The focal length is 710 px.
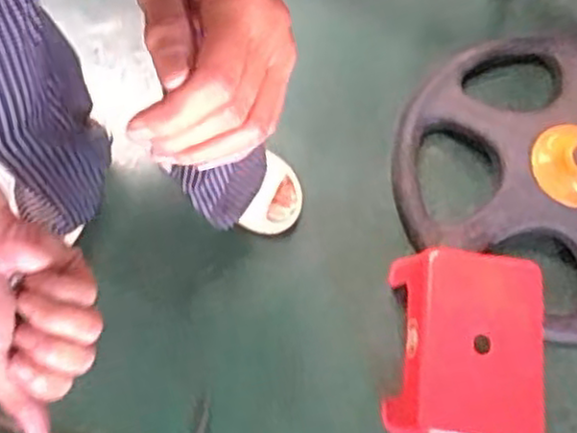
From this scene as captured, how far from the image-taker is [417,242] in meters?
1.155

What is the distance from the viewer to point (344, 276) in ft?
3.844

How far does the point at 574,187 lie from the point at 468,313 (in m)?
0.273

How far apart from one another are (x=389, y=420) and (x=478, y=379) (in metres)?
0.179

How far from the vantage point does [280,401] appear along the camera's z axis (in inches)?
43.97

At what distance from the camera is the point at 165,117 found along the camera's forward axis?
26.1cm

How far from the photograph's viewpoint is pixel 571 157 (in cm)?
110.6

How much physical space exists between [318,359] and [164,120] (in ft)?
3.013

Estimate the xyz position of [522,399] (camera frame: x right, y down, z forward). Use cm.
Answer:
(29.4, 22.9, 98.2)

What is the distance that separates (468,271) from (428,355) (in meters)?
0.129

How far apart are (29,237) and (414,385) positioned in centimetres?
72.5

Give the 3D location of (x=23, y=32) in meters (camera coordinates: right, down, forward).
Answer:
(-0.244, -0.170, 0.611)

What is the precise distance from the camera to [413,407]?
97.9 cm

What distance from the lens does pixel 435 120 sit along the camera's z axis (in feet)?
3.936

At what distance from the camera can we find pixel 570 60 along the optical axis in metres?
1.228

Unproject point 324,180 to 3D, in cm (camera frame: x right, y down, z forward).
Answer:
(5.6, -6.6, 121.5)

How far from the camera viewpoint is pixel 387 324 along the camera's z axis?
1.139 meters

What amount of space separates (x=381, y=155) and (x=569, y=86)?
1.081ft
